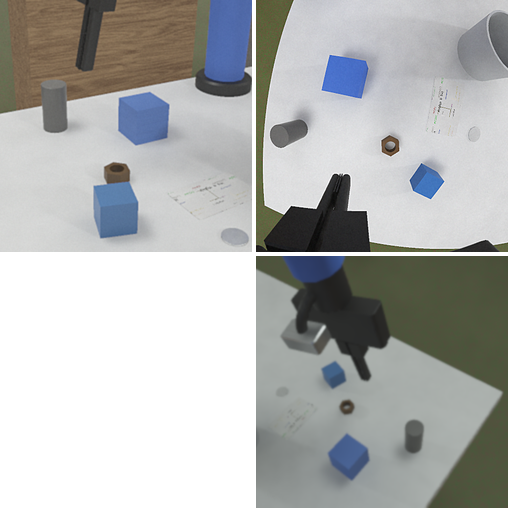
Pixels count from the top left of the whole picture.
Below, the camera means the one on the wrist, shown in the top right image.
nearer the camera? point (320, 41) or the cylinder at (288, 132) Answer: The cylinder at (288, 132).
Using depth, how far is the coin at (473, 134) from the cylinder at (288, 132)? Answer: 28.4 centimetres.
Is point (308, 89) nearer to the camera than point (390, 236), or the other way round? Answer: Point (308, 89).
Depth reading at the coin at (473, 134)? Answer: 24.9 centimetres.
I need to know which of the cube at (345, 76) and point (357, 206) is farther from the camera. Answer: Point (357, 206).
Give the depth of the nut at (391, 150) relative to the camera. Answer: 24.3 centimetres.
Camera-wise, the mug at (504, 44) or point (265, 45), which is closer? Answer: The mug at (504, 44).
